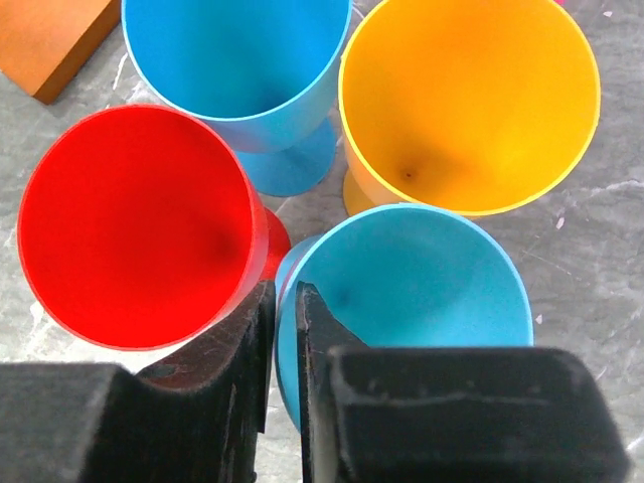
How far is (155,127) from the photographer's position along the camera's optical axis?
0.517 ft

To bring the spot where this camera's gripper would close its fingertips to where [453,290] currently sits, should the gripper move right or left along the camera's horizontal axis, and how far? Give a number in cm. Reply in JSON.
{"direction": "right", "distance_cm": 5.9}

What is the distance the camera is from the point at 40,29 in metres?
0.305

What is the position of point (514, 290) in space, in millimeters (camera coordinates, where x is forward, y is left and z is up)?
(133, -57, -15)

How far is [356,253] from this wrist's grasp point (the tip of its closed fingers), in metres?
0.030

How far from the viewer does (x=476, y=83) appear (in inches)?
7.37

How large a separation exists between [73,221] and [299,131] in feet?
0.308

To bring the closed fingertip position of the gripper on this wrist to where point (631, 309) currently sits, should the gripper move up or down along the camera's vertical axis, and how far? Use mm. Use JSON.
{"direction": "down", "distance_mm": 27}

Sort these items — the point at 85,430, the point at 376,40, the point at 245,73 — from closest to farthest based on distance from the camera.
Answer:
1. the point at 85,430
2. the point at 376,40
3. the point at 245,73

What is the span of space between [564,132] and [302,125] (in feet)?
0.306

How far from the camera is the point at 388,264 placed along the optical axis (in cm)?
16.5

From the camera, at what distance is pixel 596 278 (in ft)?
0.973

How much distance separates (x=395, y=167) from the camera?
9.90 inches

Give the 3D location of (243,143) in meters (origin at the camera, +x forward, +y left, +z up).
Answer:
(0.170, 0.031, 0.039)

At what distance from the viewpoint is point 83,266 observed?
0.164 meters

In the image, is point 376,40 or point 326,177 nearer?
point 376,40

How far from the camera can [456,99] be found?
0.659 ft

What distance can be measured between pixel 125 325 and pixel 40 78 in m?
0.245

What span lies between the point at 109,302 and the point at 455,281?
0.425 ft

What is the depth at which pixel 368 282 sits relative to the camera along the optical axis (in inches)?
6.92

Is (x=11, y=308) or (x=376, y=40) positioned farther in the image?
(x=11, y=308)

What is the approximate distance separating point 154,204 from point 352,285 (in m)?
0.099

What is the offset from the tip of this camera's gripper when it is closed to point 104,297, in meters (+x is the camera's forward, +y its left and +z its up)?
(0.015, 0.072, -0.004)

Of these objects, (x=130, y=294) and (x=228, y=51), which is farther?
(x=228, y=51)

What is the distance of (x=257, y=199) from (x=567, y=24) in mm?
117

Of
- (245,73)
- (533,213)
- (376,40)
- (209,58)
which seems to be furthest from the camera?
(533,213)

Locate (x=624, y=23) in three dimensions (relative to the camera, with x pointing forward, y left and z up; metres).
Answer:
(0.311, -0.211, 0.152)
